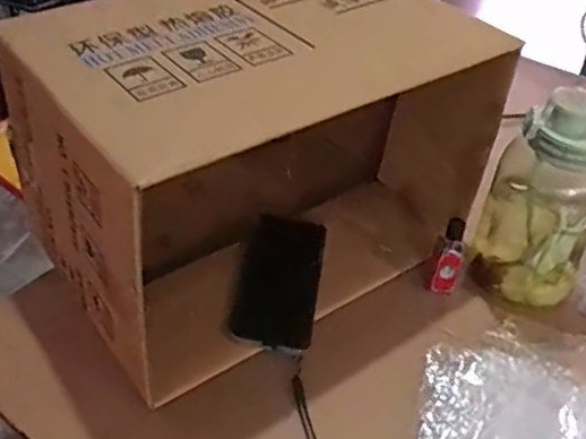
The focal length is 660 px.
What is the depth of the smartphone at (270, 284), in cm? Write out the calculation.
Edges: (290, 218), (265, 348)
Real size across the line of sight ≈ 13.5 cm
Size in pixels = √((290 - 265)² + (348 - 218)²) = 132 px
Distance = focal length × real size / size in pixels = 660 × 13.5 / 132 = 67.5 cm
